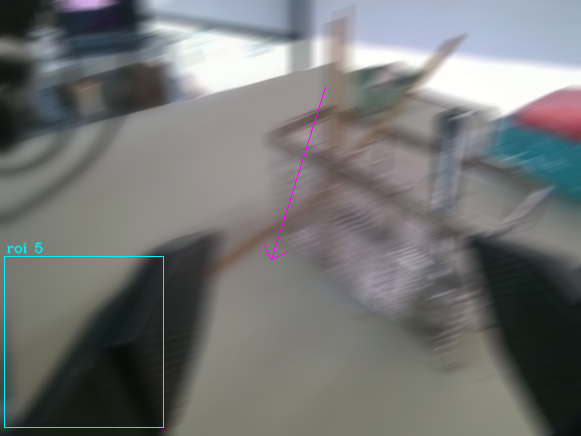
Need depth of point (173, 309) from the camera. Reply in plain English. The distance from the camera to point (173, 309) is 7.2 centimeters.
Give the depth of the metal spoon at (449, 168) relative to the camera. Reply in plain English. Measured from the camera, the metal spoon at (449, 168) is 27.9 centimeters away.
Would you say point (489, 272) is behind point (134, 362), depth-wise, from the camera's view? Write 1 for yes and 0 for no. 1
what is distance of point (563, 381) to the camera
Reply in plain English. Measured from the camera, point (563, 381) is 6.5 centimeters away.
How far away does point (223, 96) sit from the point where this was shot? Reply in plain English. Measured from the camera, point (223, 96) is 77.2 centimeters away.
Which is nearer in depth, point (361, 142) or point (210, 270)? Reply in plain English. Weighing point (361, 142) against point (210, 270) for camera distance, the nearer is point (210, 270).
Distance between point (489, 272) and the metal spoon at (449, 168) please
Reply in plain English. A straight line from point (489, 272) to the metal spoon at (449, 168) would be 21.1 centimeters long.
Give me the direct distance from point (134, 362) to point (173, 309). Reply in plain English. A straight line from point (134, 362) to point (173, 309) would be 1.5 centimeters long.
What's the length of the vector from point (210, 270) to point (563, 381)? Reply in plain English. Taking depth into account, point (210, 270) and point (563, 381) are 7.9 centimeters apart.
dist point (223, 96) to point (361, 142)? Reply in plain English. A string stretched from point (223, 96) to point (361, 142) would measure 53.8 centimeters.
